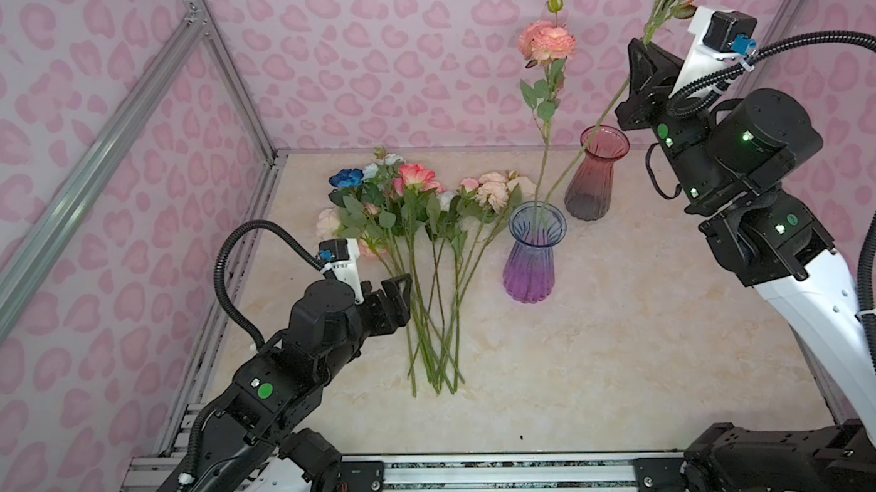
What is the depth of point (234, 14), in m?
0.977
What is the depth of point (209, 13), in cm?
95.6
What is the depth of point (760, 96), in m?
0.396
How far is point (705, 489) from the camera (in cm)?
65.7
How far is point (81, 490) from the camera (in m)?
0.679
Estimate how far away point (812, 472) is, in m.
0.483
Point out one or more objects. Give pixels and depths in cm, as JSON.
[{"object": "blue flower stem", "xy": [343, 177], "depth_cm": 104.5}, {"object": "aluminium base rail", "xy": [443, 489], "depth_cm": 76.4}, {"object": "aluminium diagonal frame bar", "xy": [11, 276], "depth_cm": 55.5}]
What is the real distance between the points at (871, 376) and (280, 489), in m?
0.660
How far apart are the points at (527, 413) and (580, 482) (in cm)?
13.0
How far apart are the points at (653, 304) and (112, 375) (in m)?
0.967
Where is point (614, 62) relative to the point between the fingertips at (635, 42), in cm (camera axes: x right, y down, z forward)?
-2.2, 2.3, 0.5
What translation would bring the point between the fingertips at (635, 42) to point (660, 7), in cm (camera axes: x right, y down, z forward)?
1.1, -2.3, -4.5
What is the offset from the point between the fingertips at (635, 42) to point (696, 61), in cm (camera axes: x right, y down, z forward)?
2.6, 4.8, -9.3
